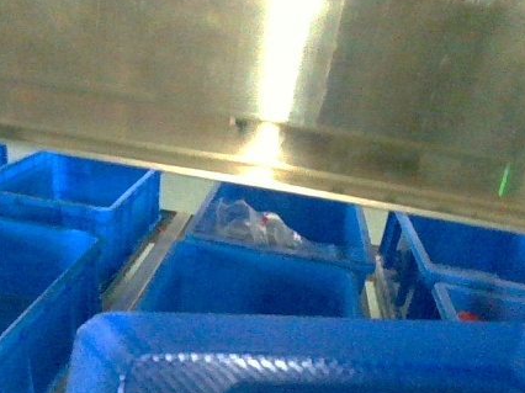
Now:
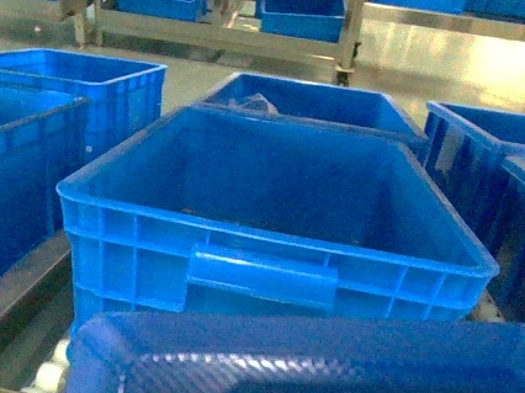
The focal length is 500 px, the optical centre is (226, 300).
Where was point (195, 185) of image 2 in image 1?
[187, 297]
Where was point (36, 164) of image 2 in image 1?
[64, 307]
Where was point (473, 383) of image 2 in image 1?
on the gripper
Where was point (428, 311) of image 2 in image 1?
out of view
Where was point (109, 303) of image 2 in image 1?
out of view
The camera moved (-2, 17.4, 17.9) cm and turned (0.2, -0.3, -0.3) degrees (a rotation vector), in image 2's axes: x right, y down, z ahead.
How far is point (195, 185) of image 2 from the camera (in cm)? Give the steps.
Match in image 1: (187, 297)
Lens distortion: small
Corrected for the turn = (187, 297) rotated by (-0.2, 0.3, 0.3) degrees = (190, 299)
Disparity in y = 299 - 185 = 114 px
Pixels from centre = 299 - 300 = -1 px
Depth = (focal length × move down - pixels from centre × move ahead) / disparity = (500 × 17.4 - (-1) × 17.9) / 114 = (8700 - (-17.9)) / 114 = 8717.9 / 114 = 76.5 cm
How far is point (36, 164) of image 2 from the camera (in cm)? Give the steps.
Match in image 1: (64, 307)
Lens distortion: small
Corrected for the turn = (64, 307) rotated by (-0.2, 0.3, 0.3) degrees = (67, 308)
Disparity in y = 308 - 164 = 144 px
Pixels from centre = 308 - 300 = 8 px
Depth = (focal length × move down - pixels from centre × move ahead) / disparity = (500 × 17.4 - 8 × 17.9) / 144 = (8700 - 143.2) / 144 = 8556.8 / 144 = 59.4 cm
